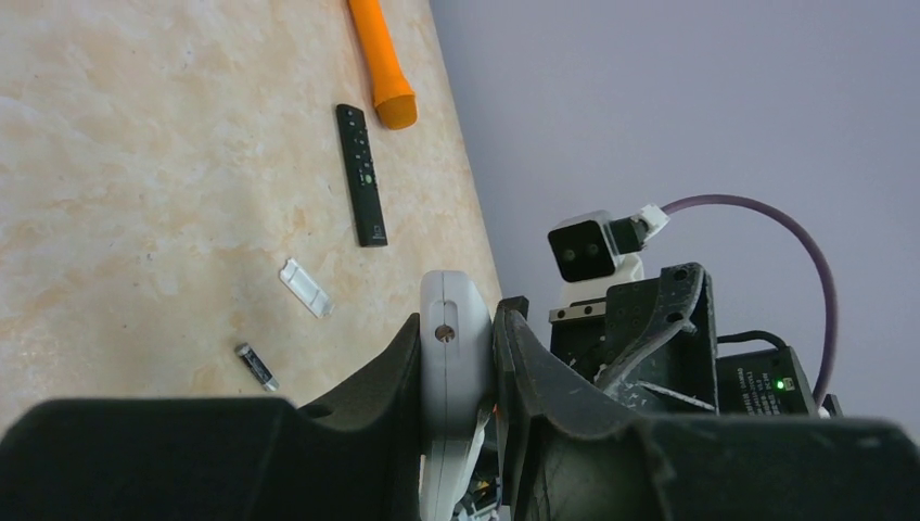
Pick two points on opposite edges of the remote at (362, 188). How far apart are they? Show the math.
True size: about 14.9 cm
Edge pixels: (348, 106), (373, 246)
Size in pixels = sqrt((373 - 348)^2 + (246 - 106)^2) = 142 px
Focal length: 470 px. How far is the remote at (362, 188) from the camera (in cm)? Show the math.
Distance from the camera = focal length * true size / size in pixels = 470 * 14.9 / 142 = 49.3 cm
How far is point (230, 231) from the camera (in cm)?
34.8
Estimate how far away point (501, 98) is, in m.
0.809
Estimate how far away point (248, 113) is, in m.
0.385
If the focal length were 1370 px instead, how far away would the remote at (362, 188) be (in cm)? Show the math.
Distance from the camera = focal length * true size / size in pixels = 1370 * 14.9 / 142 = 143.8 cm
